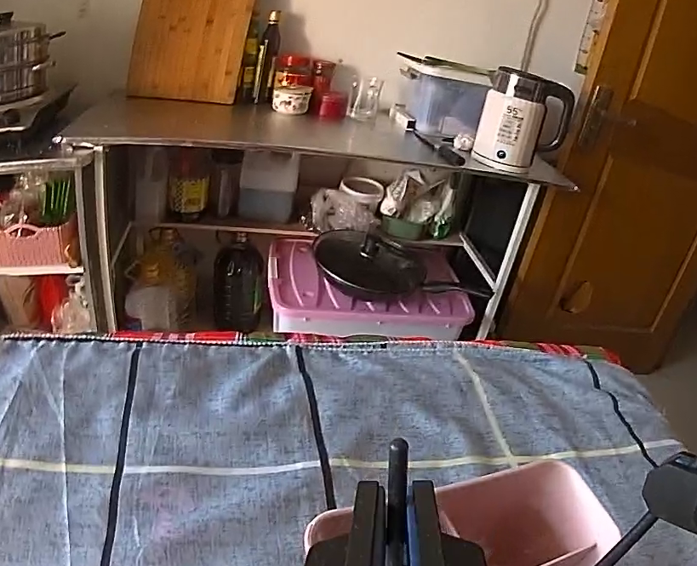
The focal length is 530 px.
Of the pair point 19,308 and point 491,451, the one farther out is point 19,308.
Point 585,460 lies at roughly 0.4 m from the camera.
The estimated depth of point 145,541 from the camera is 0.3 m.
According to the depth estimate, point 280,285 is 1.4 m from the camera.
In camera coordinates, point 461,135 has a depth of 1.3 m.
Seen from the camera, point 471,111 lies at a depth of 1.3 m.
